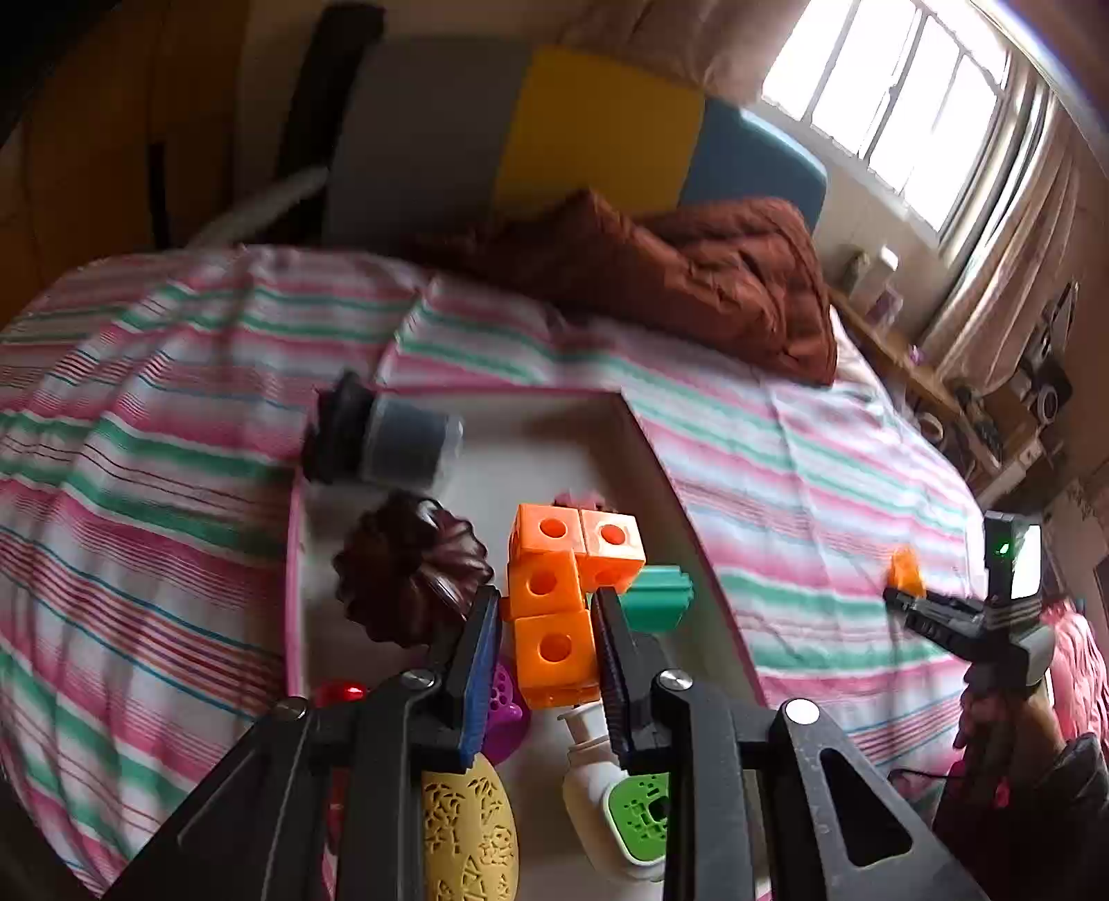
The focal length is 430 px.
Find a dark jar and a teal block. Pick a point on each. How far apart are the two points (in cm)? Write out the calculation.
Dark jar: pixel (389, 436), depth ≈ 18.1 cm
Teal block: pixel (659, 595), depth ≈ 17.1 cm
Gap in the image plane ≈ 13.6 cm
Depth gap = 18.1 - 17.1 = 1.0 cm
Total distance = √(gap in the image plane² + depth gap²) = √(13.6² + 1.0²) = 13.6 cm
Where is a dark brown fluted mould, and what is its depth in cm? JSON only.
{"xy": [409, 567], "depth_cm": 14.7}
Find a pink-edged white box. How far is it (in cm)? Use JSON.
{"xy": [554, 430], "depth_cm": 26.1}
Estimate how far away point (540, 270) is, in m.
0.341
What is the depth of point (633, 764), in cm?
6.5
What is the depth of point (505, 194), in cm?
71.9
